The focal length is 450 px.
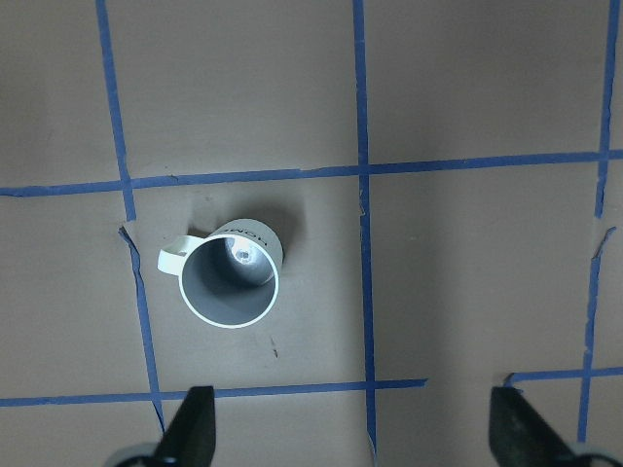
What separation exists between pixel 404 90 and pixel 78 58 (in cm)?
31.7

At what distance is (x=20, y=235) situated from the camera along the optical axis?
1.543 feet

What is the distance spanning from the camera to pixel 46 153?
0.453m

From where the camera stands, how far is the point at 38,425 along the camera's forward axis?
1.693 feet

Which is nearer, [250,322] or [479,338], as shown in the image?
[250,322]

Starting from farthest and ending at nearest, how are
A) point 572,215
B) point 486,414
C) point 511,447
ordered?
point 486,414 > point 572,215 > point 511,447

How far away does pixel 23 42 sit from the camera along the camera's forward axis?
16.96 inches

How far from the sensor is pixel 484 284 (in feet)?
1.575

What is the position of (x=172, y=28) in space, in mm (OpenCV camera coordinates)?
(-134, -197, 428)

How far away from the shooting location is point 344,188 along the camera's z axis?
459 mm

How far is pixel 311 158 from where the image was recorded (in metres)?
0.453

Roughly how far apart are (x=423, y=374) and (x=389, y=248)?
0.150m

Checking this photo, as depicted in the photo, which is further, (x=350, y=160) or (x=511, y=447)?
(x=350, y=160)

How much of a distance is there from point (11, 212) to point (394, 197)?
0.396 meters

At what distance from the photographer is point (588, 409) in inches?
20.09

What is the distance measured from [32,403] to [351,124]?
47.1 cm

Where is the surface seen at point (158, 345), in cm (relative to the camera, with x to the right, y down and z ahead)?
(-17.1, 12.1, 49.6)

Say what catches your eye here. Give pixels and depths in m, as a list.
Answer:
- cup [232,282]: 0.470 m
